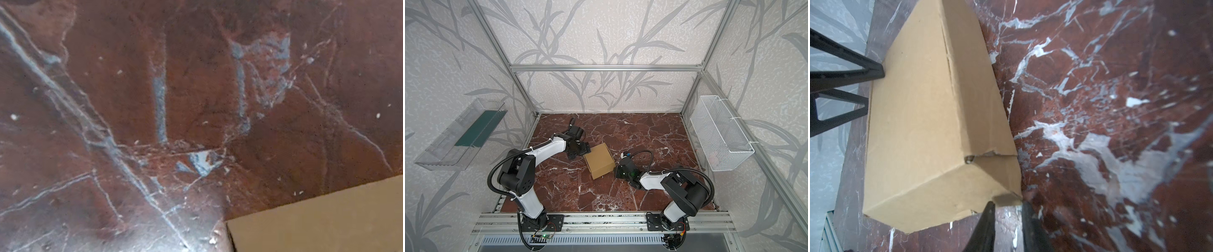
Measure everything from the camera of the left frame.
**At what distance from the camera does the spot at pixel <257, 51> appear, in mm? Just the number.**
118

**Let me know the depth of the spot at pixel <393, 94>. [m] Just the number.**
0.125

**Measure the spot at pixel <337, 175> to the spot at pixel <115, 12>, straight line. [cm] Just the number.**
10.5

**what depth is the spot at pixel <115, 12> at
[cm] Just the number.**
11.3

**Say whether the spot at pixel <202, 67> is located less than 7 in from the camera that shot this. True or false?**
True

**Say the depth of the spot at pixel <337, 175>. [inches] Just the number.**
5.1

